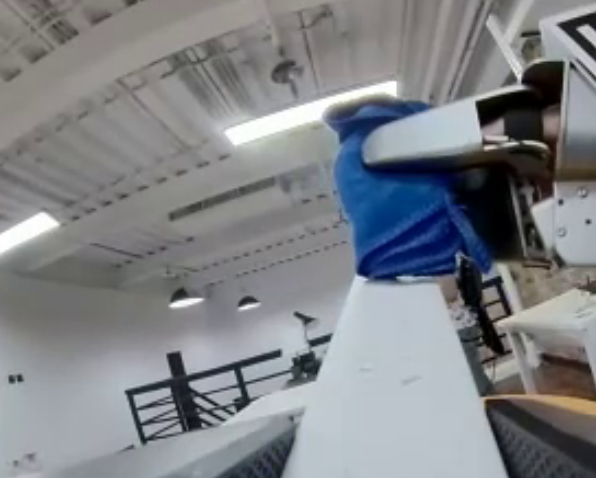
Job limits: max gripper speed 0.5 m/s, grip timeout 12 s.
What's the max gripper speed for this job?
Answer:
The max gripper speed is 0.5 m/s.
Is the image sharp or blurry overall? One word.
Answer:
Blurry
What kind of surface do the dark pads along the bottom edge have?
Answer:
They have a textured, ridged pattern.
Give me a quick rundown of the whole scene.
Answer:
A metal robot gripper on the right is holding a crumpled blue cloth-like item above a long white surface. Behind it is a white room with an exposed ceiling, bright strip lights, hanging lamps and a black railing. Part of a white table shows at the right.
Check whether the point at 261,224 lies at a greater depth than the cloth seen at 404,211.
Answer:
yep
